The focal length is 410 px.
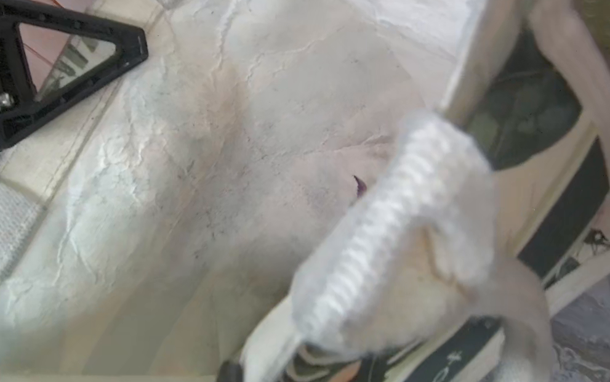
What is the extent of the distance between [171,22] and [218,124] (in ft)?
0.193

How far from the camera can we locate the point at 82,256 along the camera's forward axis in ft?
0.693

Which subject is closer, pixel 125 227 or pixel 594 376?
pixel 125 227

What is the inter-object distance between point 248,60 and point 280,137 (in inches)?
1.97

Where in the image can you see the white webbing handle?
(393, 231)

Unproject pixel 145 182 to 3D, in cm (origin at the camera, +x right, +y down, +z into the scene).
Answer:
(-8.9, -0.5, 21.7)

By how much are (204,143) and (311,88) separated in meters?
0.069

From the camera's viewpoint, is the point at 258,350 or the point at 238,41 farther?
the point at 238,41

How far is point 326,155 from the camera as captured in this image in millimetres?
263

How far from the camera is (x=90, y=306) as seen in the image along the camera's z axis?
0.223m

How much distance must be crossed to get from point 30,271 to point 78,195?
4.4 centimetres

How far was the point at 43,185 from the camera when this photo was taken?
19.3cm

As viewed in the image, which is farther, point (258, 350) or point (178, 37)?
point (178, 37)

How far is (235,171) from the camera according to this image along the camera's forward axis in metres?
0.249

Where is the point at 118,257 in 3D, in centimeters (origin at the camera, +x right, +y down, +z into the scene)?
(-10.5, 3.5, 22.3)

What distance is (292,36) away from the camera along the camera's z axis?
0.213 meters

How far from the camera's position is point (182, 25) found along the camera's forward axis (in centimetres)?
19.9

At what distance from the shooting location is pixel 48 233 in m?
0.200
